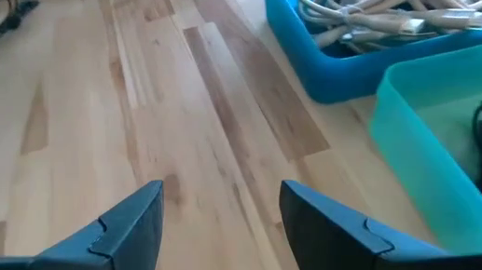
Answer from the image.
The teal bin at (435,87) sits 26.5 cm from the gripper's fingertips.
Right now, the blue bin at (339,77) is 21.3 cm from the gripper tips.
